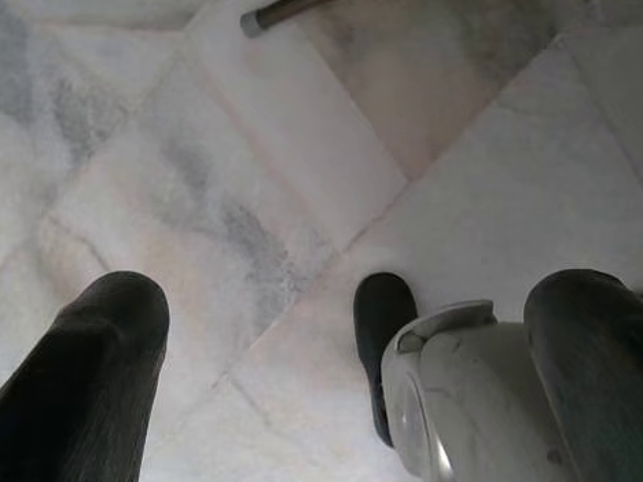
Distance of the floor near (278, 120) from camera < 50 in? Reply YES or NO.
YES
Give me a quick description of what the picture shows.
A downward view of a pale marble-look tiled floor with grey and pinkish patches, two dark gripper fingers at the bottom, a pale rounded object with a dark piece beside it between them, and the end of a dark rod at the top.
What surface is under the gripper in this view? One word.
Floor
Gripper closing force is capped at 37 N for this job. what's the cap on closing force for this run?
The closing force is capped at 37 N.
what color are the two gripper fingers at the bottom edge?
Black or very dark
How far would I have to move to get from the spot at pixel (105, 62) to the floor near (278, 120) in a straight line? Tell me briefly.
As the crow flies, the spot at pixel (105, 62) to the floor near (278, 120) is 7.9 in.
